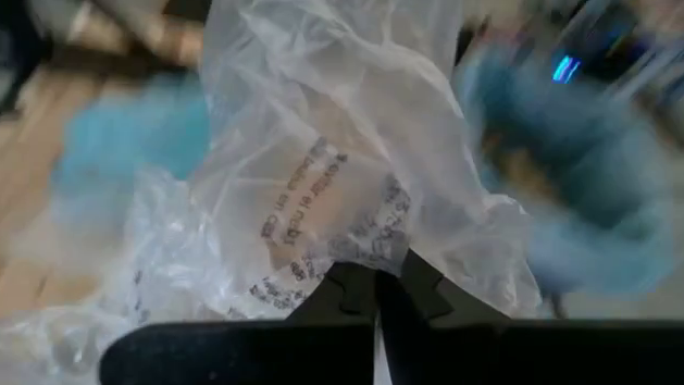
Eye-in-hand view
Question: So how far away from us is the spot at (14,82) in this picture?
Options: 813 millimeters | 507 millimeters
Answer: 507 millimeters

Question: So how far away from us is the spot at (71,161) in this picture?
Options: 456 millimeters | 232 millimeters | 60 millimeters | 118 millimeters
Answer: 456 millimeters

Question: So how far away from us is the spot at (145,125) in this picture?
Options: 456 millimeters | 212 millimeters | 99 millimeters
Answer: 456 millimeters

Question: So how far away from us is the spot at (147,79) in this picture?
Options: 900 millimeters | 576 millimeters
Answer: 576 millimeters

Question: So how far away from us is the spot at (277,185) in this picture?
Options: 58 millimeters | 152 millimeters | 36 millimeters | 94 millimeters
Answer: 94 millimeters

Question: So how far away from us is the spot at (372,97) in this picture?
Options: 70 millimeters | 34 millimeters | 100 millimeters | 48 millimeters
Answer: 100 millimeters

